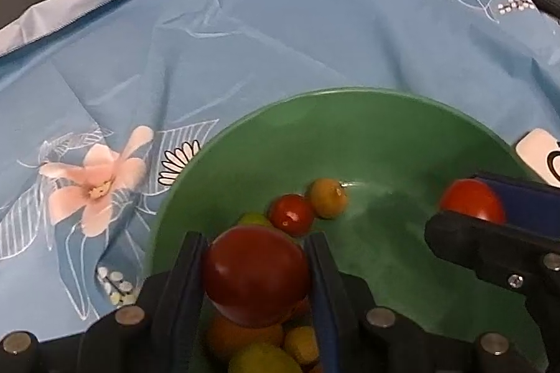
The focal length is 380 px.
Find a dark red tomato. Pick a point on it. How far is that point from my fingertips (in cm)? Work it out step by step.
Where the fingertips would meet: at (259, 248), depth ≈ 13.1 cm
Dark red tomato: at (257, 276), depth ≈ 9.8 cm
Ahead = object depth - fingertip depth = 9.8 - 13.1 = -3.3 cm
Right of the fingertips ≈ -0.1 cm
Down from the fingertips ≈ -0.1 cm
Straight-line distance = sqrt(ahead^2 + right^2 + down^2) = sqrt((-3.3)^2 + (-0.1)^2 + (-0.1)^2) = 3.3 cm
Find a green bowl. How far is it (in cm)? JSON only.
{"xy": [395, 147], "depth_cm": 23.6}
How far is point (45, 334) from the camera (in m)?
0.214
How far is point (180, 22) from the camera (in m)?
0.409
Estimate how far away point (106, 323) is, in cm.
7.1
